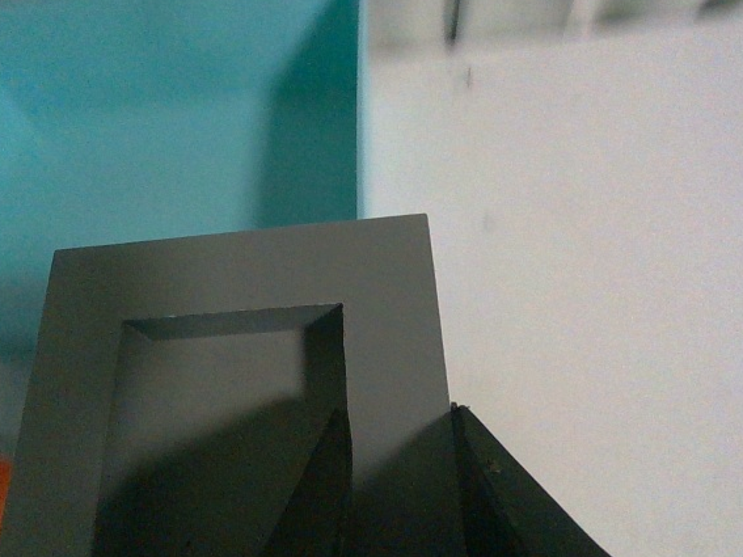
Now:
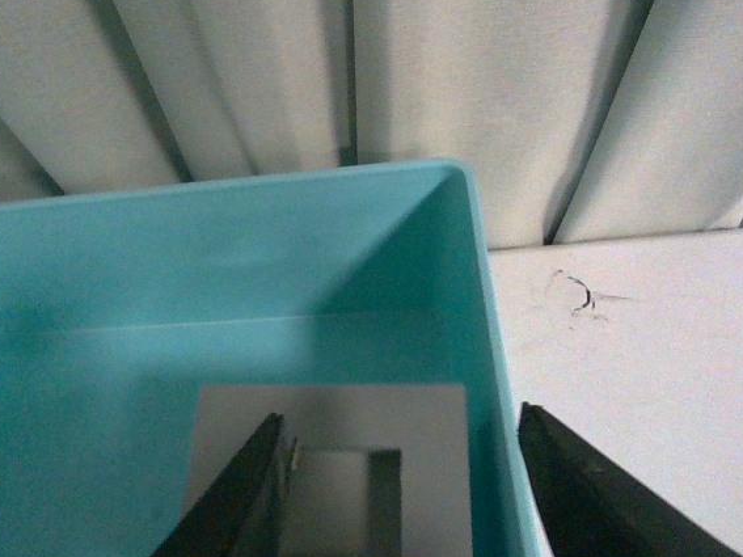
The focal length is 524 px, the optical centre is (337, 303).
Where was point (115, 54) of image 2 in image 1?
out of view
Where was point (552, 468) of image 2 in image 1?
on the gripper
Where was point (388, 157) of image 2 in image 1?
out of view
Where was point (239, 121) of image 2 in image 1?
out of view
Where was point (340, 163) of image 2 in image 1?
out of view
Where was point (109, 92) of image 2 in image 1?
out of view
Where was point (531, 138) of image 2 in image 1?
out of view
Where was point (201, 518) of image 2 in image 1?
on the gripper
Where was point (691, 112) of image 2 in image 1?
out of view
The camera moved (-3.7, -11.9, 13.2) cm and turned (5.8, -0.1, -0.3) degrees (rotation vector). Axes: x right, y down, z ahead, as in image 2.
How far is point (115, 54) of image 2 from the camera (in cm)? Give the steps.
Same point in image 1: out of view, so can't triangulate
Depth by eye ≈ 21.1 cm
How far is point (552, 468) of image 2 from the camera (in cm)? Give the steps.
Same point in image 1: it moves with the camera, so can't triangulate
Depth by eye ≈ 8.3 cm
